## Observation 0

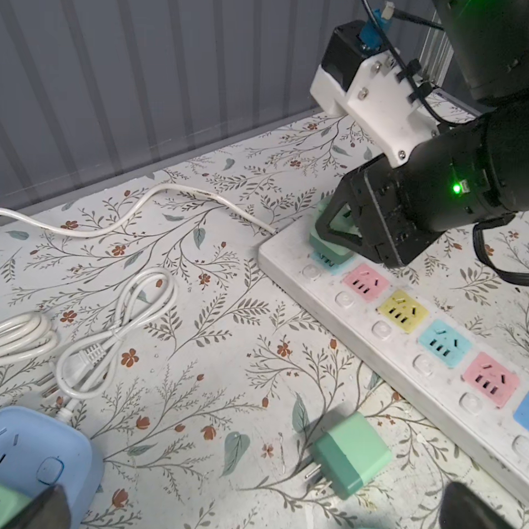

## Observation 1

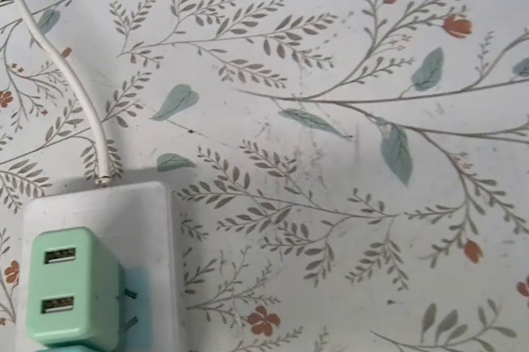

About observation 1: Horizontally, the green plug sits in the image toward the left.
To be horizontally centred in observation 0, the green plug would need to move left.
